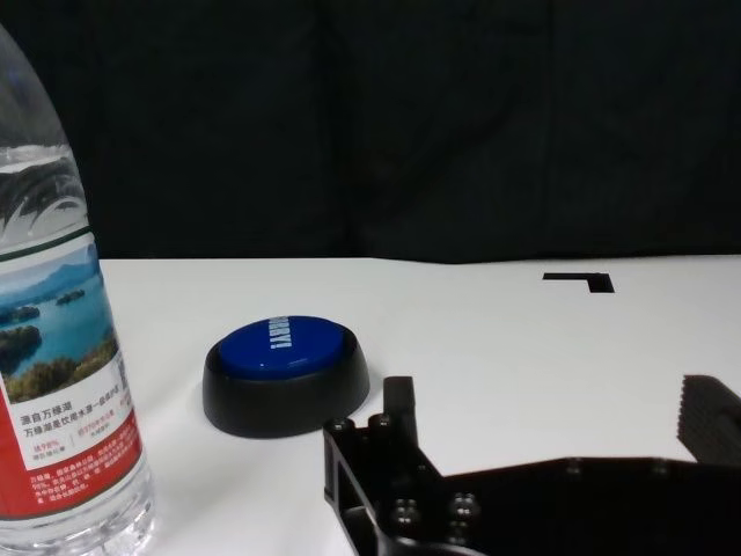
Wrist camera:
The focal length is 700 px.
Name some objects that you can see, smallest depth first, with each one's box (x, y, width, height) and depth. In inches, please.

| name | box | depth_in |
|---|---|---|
| clear plastic water bottle | [0, 27, 153, 529] | 9.3 |
| blue push button | [219, 316, 125, 65] | 13.5 |

